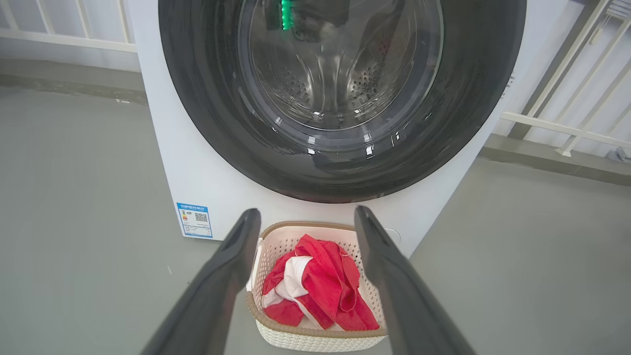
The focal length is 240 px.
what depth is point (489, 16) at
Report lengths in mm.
309
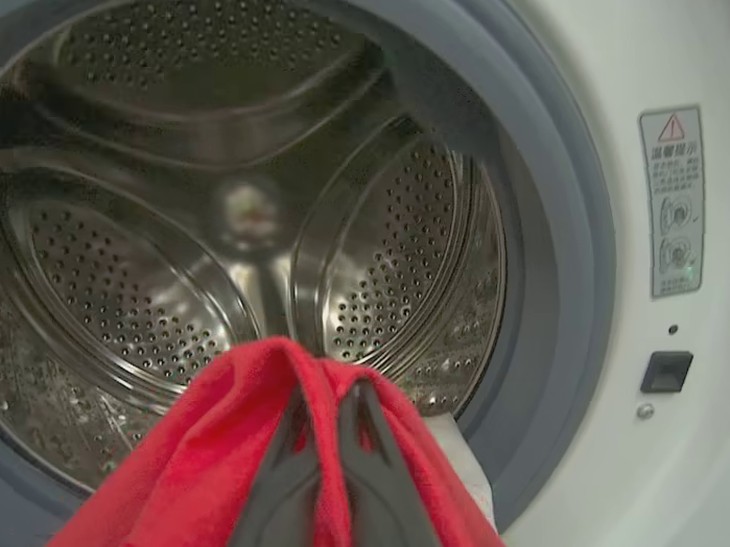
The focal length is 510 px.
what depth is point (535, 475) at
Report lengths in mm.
240
